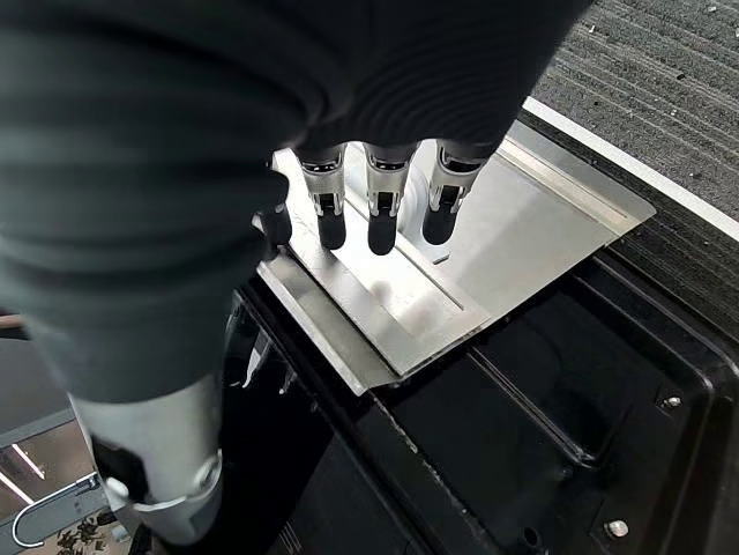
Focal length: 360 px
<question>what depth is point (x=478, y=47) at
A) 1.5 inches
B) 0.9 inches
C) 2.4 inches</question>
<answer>C</answer>
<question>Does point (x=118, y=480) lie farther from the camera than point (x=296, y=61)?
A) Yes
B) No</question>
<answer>A</answer>
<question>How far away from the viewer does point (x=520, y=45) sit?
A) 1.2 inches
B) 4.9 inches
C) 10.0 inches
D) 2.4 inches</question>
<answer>D</answer>
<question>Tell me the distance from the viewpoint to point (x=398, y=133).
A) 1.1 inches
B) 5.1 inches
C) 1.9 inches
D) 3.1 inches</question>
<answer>D</answer>
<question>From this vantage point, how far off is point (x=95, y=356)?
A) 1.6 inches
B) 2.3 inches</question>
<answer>B</answer>
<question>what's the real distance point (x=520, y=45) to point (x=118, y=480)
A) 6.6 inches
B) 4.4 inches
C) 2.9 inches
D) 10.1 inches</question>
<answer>B</answer>
